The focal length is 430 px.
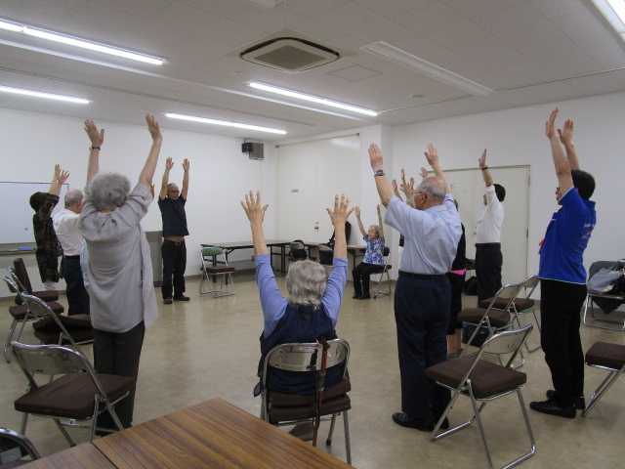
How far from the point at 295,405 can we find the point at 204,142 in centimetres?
783

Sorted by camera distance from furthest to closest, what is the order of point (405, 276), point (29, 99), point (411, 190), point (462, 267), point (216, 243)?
point (216, 243) > point (29, 99) > point (462, 267) > point (411, 190) > point (405, 276)

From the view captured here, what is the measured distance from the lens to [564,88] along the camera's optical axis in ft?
18.4

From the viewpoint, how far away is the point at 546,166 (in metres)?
6.41

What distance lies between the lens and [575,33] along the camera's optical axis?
12.7ft

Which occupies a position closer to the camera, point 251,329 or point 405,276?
point 405,276

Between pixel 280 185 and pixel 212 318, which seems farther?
pixel 280 185

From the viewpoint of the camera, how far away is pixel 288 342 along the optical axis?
2.03 meters

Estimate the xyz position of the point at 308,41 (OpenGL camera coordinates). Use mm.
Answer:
(-42, 1860, -4109)

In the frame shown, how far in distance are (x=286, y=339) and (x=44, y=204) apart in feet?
12.0

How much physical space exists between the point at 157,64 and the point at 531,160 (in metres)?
5.46

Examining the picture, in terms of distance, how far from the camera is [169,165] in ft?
17.5

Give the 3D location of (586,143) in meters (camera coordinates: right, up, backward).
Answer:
(3.87, 1.29, -6.02)

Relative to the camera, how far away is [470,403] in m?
3.24

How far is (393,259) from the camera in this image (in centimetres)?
841

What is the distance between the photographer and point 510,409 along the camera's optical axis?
316 cm

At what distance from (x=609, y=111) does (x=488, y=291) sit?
3380 millimetres

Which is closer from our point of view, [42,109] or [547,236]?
[547,236]

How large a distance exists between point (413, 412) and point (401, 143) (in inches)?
244

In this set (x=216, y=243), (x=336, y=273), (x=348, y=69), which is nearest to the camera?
(x=336, y=273)

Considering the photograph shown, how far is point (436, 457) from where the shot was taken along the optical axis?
2516 mm

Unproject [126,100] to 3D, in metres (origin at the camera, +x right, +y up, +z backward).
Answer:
(-2.72, 1.96, -6.23)

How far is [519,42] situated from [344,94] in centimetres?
247
